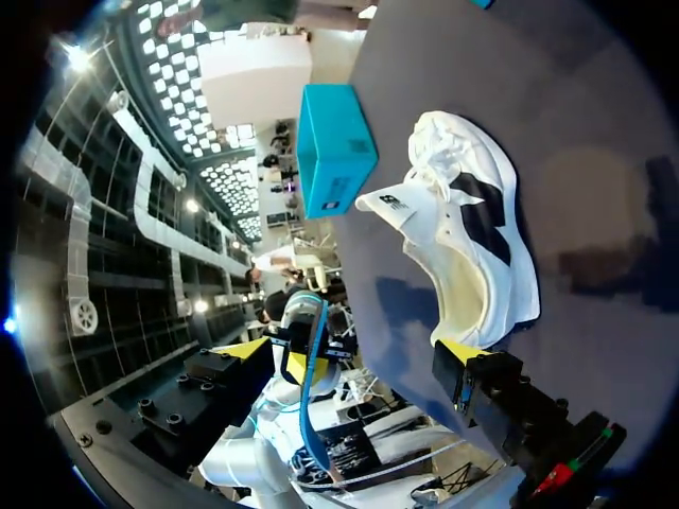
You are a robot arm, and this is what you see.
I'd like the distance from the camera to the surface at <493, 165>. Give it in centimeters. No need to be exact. Roughly 18 cm.
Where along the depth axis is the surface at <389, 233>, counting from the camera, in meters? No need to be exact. That's 0.51 m.
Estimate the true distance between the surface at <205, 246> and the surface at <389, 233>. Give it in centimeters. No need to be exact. That's roughly 753 cm.
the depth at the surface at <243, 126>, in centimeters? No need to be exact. It's roughly 515 cm from the lens.
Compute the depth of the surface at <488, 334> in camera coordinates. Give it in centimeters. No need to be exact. 17 cm.
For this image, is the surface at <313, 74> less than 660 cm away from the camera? yes
